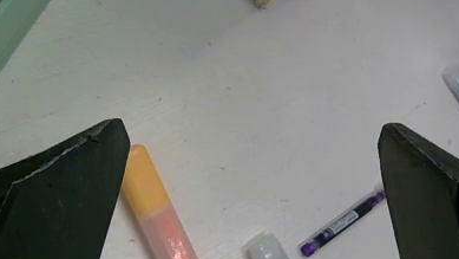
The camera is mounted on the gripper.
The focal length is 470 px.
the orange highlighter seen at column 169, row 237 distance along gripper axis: 3 cm
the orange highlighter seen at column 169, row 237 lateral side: Left
